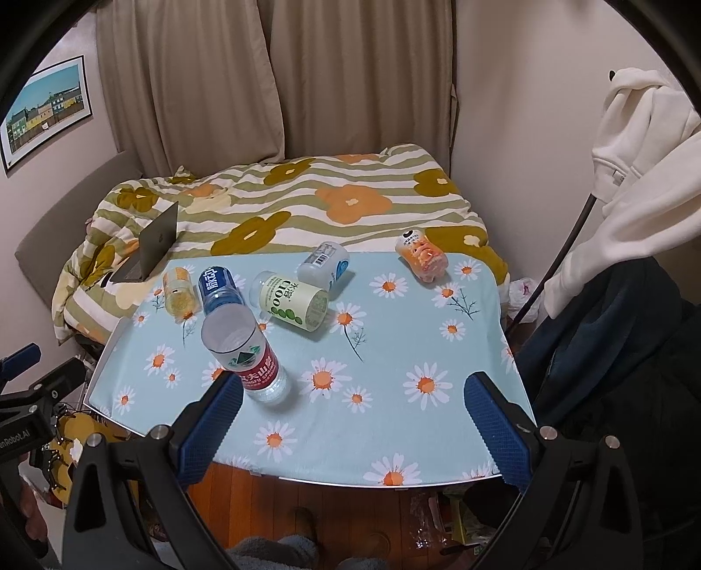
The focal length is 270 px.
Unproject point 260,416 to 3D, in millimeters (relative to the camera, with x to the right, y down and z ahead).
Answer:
(-116, 151, 310)

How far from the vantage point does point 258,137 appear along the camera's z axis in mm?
1311

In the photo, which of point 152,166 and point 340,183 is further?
point 152,166

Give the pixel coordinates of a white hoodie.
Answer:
(635, 145)

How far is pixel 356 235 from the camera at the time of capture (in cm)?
84.8

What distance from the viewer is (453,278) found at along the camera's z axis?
0.46 m

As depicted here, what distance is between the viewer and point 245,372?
26.5 cm

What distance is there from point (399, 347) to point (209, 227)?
96.7 centimetres

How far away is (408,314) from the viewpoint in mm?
411

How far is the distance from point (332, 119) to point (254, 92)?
1.622 feet

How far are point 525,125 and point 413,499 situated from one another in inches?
54.67

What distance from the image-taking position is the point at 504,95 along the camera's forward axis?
69.5 centimetres

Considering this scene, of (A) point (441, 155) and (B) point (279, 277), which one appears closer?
(B) point (279, 277)

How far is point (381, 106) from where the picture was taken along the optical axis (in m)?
1.30

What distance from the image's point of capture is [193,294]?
16.76 inches

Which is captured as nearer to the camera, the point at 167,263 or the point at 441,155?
the point at 167,263

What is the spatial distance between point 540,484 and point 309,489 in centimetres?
105.6

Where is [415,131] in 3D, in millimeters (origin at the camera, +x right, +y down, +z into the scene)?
(397, -1039, 1402)
